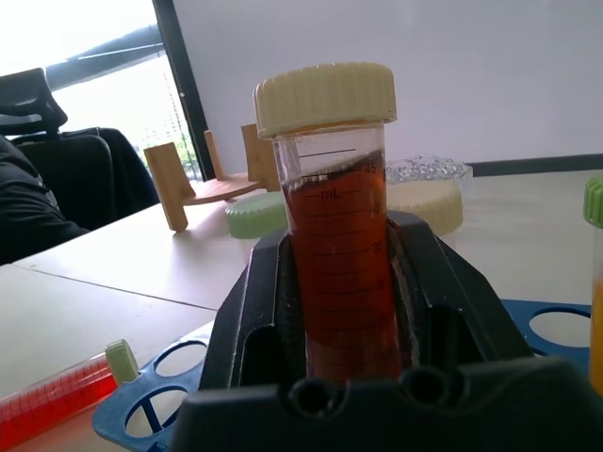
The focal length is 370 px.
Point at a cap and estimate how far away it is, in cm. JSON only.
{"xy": [332, 93], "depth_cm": 7.3}
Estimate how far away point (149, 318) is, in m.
0.318
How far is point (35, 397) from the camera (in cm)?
19.8
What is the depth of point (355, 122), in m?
0.075
